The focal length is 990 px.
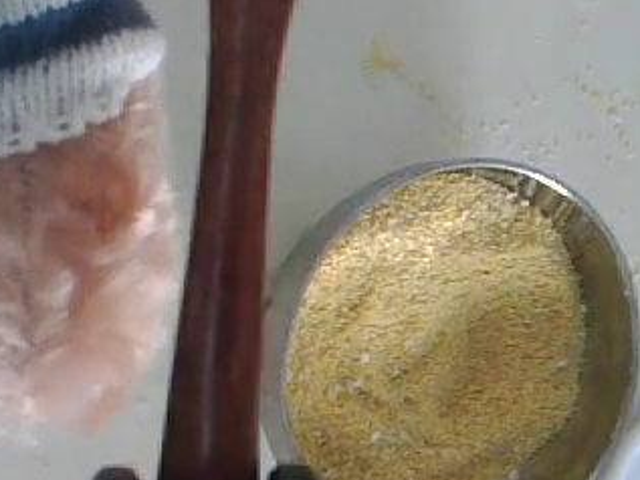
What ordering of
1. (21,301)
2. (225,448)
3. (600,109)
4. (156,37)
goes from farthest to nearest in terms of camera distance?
(600,109), (156,37), (21,301), (225,448)

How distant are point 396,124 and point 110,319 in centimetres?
25.4

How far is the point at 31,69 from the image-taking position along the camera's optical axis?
15.3 centimetres

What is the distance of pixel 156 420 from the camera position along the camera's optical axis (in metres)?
0.355

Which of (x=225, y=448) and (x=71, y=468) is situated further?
(x=71, y=468)

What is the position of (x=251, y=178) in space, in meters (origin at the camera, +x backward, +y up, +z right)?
(-0.112, 0.007, -0.008)

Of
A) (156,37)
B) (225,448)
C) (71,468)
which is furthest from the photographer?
(71,468)

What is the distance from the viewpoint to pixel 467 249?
0.350 metres

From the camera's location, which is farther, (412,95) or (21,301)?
(412,95)

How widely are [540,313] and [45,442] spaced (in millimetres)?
183

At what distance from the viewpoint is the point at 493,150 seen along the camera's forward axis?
407mm

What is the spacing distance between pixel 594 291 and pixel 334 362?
10.0 cm

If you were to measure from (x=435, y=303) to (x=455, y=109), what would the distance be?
0.087 metres

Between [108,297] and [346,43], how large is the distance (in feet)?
0.809

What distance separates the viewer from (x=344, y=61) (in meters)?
0.377

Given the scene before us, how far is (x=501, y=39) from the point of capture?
406 millimetres

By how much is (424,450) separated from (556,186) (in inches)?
4.10

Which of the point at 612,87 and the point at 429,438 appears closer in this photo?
the point at 429,438

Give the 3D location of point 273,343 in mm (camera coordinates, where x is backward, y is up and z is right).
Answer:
(-309, -32, -14)

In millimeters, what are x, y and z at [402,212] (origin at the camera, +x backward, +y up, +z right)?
(-332, 9, 27)

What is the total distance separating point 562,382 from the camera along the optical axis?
37.8 centimetres

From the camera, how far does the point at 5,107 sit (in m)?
0.151

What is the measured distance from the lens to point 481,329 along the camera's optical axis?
0.373 m
